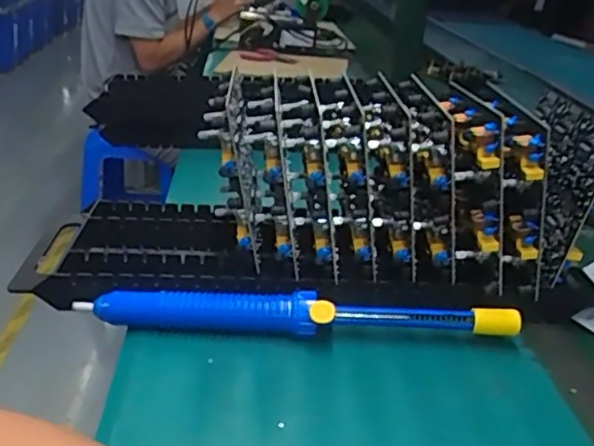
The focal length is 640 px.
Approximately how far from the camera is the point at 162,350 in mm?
455

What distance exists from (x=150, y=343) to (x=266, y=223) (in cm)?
12.7

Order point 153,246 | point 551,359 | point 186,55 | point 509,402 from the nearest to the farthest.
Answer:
1. point 509,402
2. point 551,359
3. point 153,246
4. point 186,55

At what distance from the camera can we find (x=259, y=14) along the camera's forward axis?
135.5 cm

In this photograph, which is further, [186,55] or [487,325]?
[186,55]

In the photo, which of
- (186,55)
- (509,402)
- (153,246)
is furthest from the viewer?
(186,55)

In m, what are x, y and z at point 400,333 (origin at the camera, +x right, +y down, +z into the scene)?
(0.077, 0.083, 0.476)

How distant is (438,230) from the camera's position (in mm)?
493

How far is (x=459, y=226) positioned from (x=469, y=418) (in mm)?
172

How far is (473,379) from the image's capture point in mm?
437

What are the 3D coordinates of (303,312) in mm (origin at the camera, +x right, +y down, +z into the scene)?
(4, 65, 460)

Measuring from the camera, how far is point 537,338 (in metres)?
0.49

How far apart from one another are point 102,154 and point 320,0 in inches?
29.36

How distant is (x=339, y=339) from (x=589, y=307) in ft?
0.70

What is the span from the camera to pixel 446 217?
0.48 meters

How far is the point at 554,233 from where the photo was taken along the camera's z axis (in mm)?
503

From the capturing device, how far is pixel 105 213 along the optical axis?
57.3 centimetres

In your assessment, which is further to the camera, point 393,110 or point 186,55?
point 186,55

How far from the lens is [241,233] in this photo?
503 mm

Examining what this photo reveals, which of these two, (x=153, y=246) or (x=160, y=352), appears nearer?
(x=160, y=352)

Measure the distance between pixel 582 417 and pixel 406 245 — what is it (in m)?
0.17

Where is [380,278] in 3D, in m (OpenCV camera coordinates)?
(0.064, 0.042, 0.488)

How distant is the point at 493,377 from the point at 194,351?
0.689 feet
